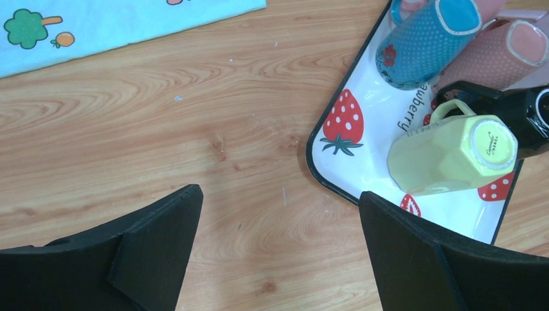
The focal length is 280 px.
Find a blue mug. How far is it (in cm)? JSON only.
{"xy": [422, 45], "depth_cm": 30.8}
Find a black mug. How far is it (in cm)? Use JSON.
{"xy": [519, 105], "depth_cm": 27.9}
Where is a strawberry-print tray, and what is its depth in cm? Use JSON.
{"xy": [374, 111], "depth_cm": 37.0}
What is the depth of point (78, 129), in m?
0.317
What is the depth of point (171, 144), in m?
0.329
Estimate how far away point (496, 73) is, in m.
0.311
